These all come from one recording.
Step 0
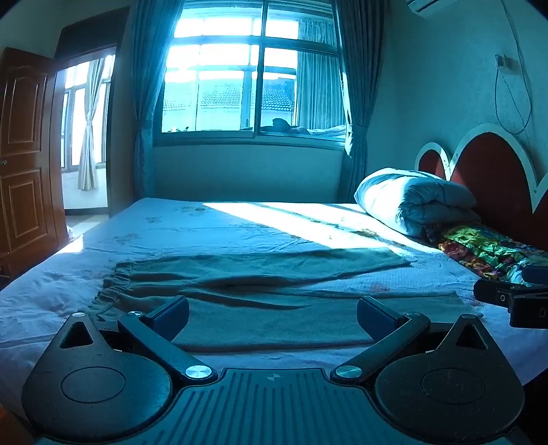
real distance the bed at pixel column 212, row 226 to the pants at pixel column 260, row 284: 0.5 m
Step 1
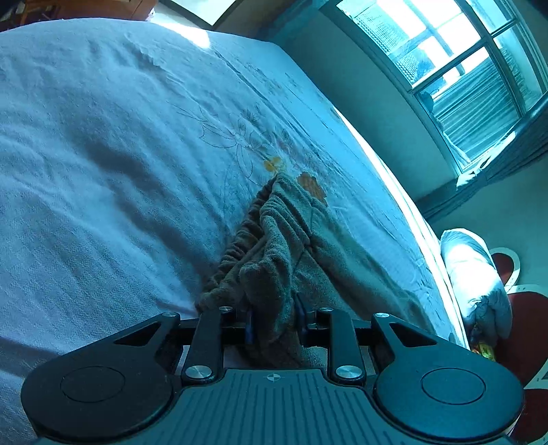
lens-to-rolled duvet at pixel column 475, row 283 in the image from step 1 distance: 0.9 m
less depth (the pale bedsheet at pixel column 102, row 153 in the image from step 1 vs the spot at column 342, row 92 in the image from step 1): The pale bedsheet at pixel column 102, row 153 in the image from step 1
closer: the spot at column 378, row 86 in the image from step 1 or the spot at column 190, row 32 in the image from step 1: The spot at column 190, row 32 in the image from step 1
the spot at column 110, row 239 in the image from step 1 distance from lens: 0.1 m
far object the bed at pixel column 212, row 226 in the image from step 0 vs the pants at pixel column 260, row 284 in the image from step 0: The bed
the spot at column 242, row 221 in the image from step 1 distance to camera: 0.2 m
